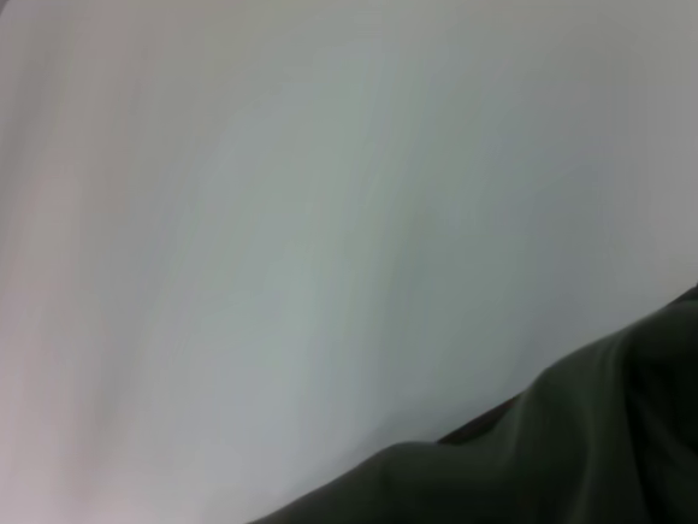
depth of the spot at (241,105) = 412 mm.
the spot at (465,162) depth estimate = 295 mm.
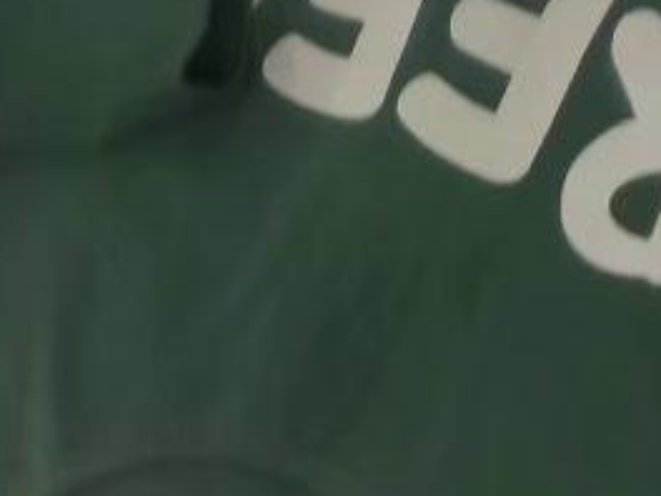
depth of the spot at (567,437) = 282 mm.
the spot at (48,269) depth estimate = 366 mm.
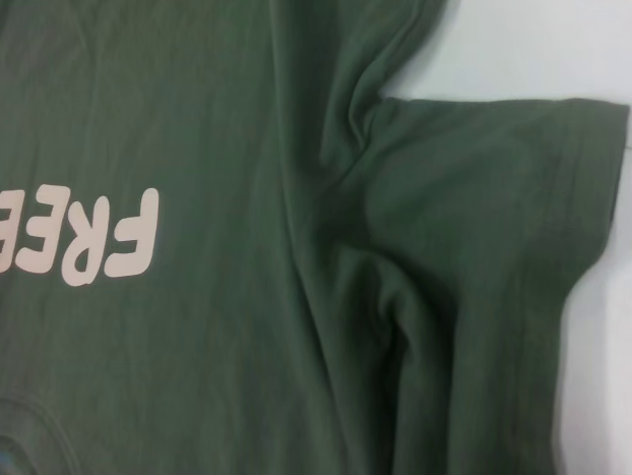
depth of the spot at (468,451) = 202 mm.
the spot at (293,436) depth estimate = 248 mm.
